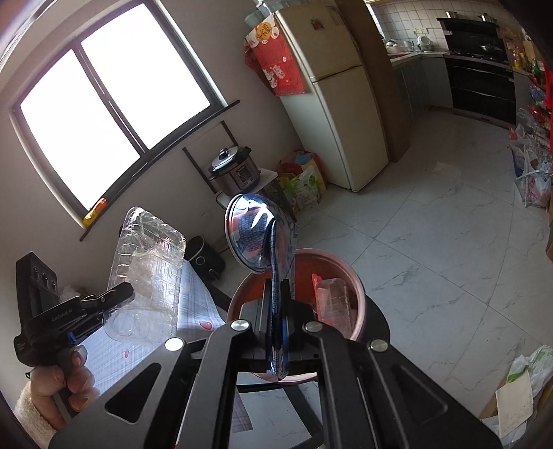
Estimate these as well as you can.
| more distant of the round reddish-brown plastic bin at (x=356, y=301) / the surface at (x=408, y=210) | the surface at (x=408, y=210) |
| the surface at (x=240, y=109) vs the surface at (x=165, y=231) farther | the surface at (x=240, y=109) |
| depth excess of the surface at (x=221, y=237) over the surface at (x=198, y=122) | 35 centimetres |
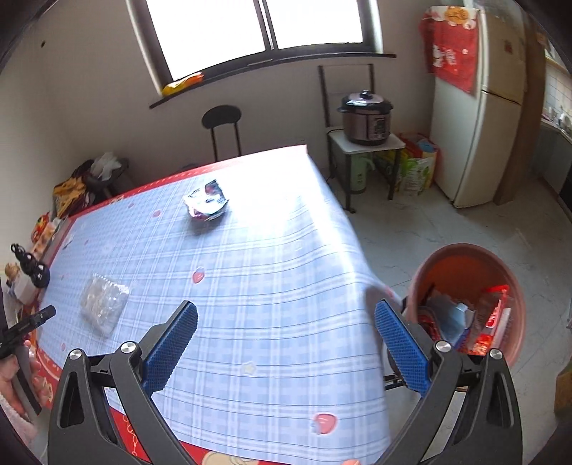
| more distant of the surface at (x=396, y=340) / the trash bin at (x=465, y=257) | the trash bin at (x=465, y=257) |
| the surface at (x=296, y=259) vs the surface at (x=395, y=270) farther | the surface at (x=395, y=270) |
